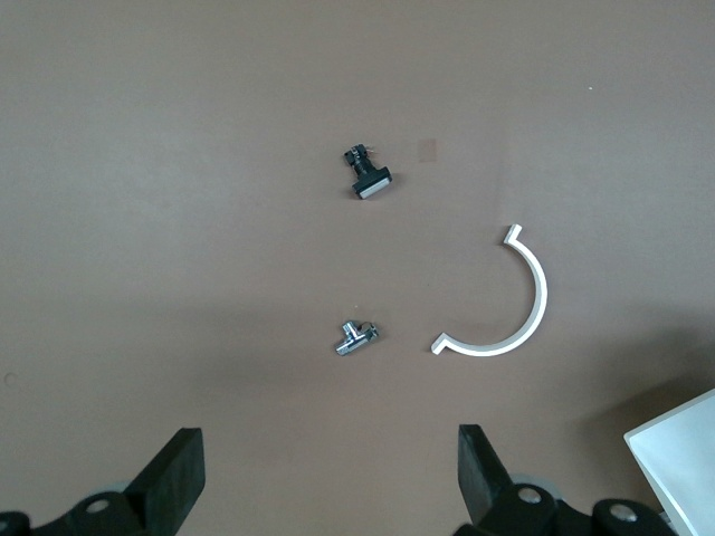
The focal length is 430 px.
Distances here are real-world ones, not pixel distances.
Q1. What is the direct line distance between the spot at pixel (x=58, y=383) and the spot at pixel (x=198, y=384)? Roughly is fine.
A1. Straight line: 21cm.

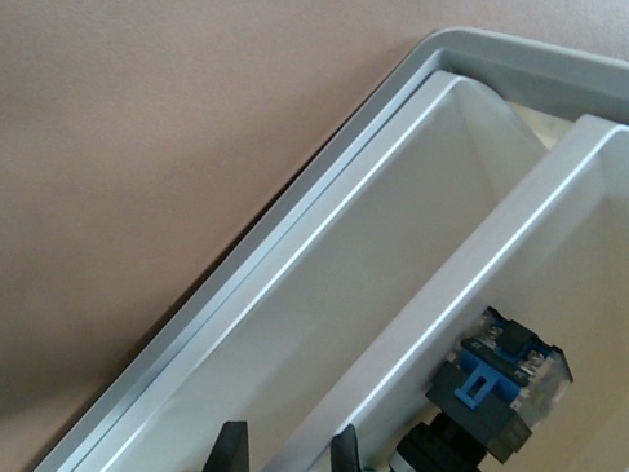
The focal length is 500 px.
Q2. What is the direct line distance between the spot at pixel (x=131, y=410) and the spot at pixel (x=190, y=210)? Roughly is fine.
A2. Straight line: 8cm.

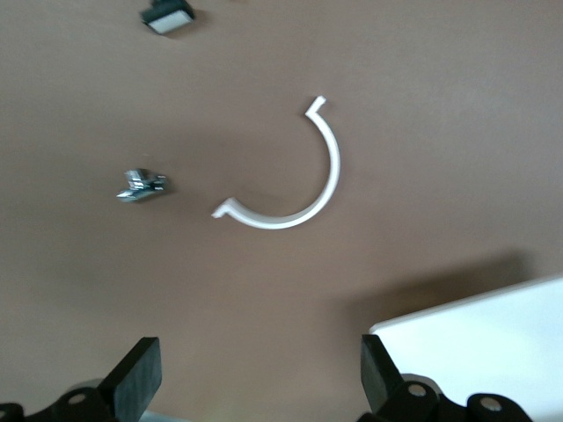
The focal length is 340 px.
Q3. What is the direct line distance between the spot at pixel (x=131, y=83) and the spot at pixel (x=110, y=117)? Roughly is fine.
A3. Straight line: 5cm.

